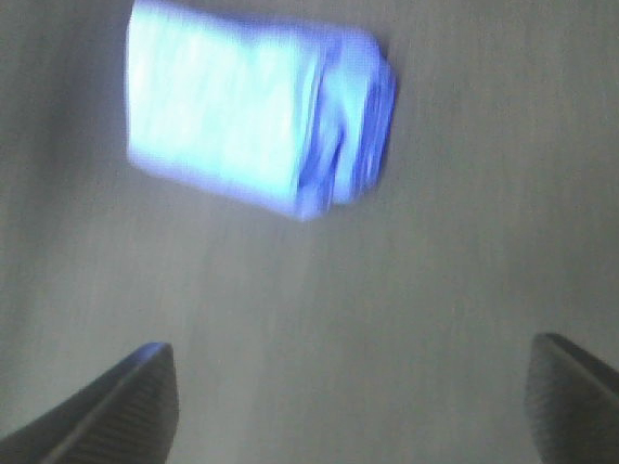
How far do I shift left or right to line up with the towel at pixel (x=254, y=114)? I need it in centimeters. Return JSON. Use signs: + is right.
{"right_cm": -5.4}

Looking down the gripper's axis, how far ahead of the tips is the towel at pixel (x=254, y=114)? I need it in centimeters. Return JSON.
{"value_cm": 25.0}

